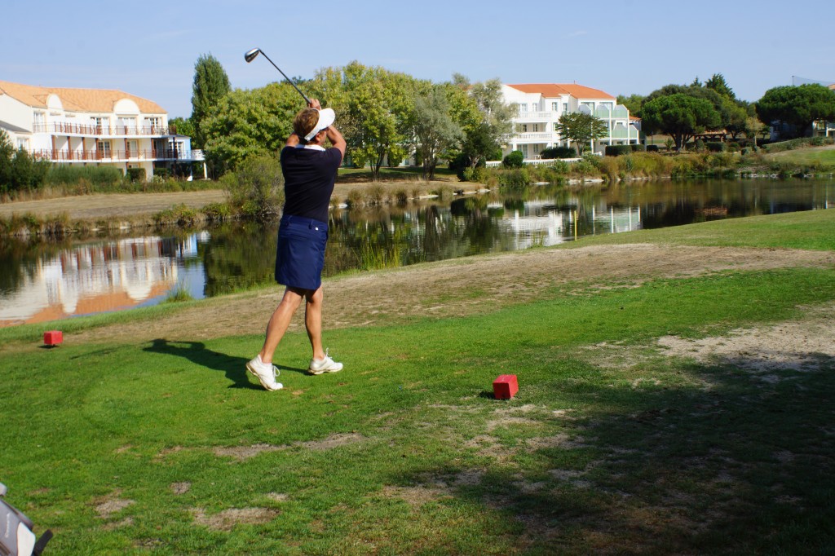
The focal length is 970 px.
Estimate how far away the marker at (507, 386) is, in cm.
539.3
